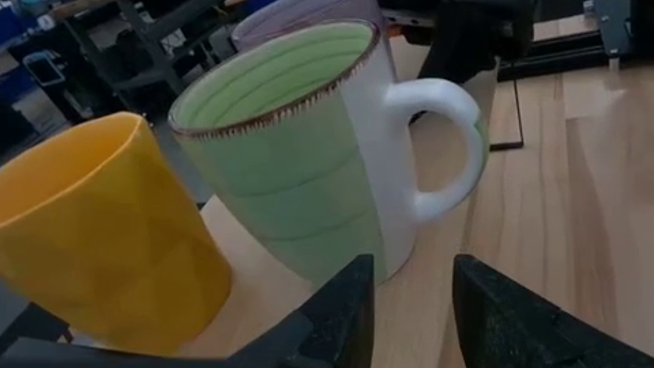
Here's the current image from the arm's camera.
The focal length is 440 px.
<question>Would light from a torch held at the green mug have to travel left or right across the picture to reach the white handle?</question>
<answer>right</answer>
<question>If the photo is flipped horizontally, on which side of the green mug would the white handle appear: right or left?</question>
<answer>left</answer>
